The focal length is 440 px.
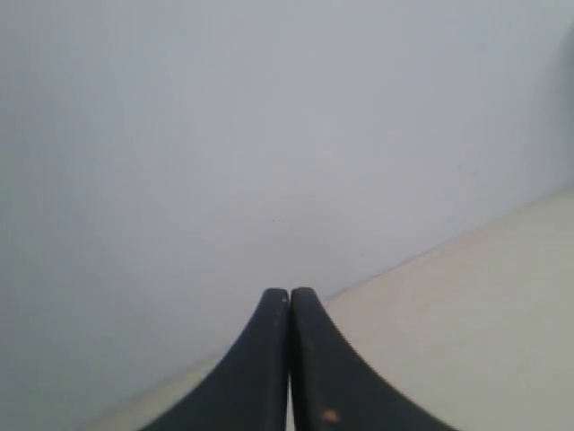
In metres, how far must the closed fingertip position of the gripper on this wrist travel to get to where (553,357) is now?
0.357

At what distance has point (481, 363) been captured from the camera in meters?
0.417

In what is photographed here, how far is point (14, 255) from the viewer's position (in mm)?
571

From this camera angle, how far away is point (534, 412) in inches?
13.49

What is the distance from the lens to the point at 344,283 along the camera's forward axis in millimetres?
635

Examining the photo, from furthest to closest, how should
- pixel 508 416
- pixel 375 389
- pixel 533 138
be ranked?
pixel 533 138, pixel 508 416, pixel 375 389

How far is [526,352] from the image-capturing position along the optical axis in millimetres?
397

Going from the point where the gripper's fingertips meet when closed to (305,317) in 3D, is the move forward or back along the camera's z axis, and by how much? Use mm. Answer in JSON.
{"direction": "back", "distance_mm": 22}

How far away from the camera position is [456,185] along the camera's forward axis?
23.75 inches

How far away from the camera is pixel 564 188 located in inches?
24.19

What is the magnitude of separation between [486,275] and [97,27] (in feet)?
1.744

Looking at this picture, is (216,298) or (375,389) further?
(216,298)

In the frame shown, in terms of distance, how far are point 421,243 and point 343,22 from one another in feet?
1.034

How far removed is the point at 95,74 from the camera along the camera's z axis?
51.5 centimetres

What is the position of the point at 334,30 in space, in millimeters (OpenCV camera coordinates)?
(57, -198, 520)

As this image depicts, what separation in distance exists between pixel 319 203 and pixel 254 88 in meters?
0.173

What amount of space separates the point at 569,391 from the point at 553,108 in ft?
1.267

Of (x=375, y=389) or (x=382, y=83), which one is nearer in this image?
(x=375, y=389)

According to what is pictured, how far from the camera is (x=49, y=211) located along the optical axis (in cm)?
56.0

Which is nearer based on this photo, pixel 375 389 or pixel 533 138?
pixel 375 389

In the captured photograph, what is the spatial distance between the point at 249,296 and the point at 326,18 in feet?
1.239

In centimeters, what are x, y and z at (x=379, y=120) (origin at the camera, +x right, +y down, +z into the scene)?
(12.0, -10.0, 56.4)

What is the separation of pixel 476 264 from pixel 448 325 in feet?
0.366

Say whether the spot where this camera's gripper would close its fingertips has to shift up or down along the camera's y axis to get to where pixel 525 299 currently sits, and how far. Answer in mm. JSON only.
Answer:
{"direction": "down", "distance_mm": 71}

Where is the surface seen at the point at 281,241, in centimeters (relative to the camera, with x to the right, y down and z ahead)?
(-0.6, 5.9, 60.4)

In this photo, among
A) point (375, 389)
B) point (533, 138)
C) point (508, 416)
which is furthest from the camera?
point (533, 138)

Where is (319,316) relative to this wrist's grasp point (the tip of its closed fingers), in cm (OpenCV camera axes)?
(0.8, -0.6, -2.1)
